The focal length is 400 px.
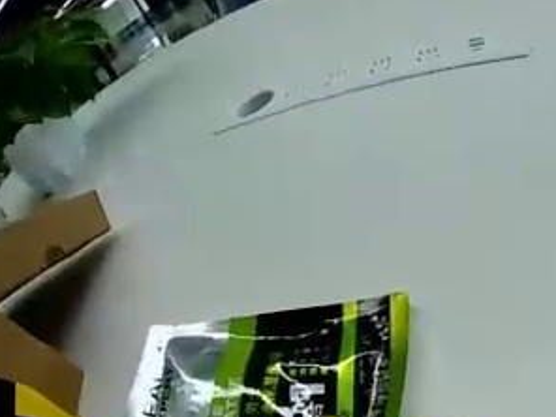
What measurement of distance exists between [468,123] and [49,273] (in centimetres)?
44.7

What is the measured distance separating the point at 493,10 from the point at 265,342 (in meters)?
0.362

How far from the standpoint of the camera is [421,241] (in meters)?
0.179

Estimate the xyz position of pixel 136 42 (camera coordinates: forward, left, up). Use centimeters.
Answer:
(511.9, 213.3, 235.4)

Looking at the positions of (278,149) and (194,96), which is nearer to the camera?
(278,149)

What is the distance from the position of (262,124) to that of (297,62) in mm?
119

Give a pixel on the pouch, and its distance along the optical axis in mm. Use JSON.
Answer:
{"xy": [256, 386], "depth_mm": 166}

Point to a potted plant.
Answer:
[21, 64]

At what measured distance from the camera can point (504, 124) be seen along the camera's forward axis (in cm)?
20.2

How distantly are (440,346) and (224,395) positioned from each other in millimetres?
102

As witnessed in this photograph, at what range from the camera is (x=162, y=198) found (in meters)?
0.357

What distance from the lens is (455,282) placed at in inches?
6.08

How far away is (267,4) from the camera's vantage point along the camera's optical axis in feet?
2.623

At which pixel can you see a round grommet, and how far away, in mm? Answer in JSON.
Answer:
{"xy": [256, 102], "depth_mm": 397}

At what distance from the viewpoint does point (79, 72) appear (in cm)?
58.1

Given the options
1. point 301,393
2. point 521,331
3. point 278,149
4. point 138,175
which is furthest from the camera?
point 138,175

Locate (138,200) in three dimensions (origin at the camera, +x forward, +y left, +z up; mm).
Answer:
(387, 143, 10)

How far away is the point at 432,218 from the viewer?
0.184 metres

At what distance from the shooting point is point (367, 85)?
0.310 meters
